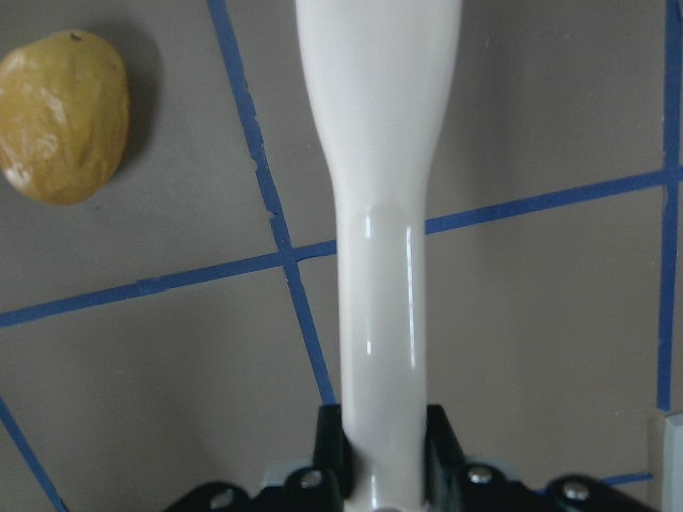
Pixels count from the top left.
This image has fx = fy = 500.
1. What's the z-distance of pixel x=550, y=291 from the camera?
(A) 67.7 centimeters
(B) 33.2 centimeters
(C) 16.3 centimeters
B
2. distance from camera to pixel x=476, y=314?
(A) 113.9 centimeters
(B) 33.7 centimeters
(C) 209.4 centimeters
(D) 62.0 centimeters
B
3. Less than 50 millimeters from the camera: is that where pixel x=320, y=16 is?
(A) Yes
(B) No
B
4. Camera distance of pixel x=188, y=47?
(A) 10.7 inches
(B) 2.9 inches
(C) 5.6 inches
A
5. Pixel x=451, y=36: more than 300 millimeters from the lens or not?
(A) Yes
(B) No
B
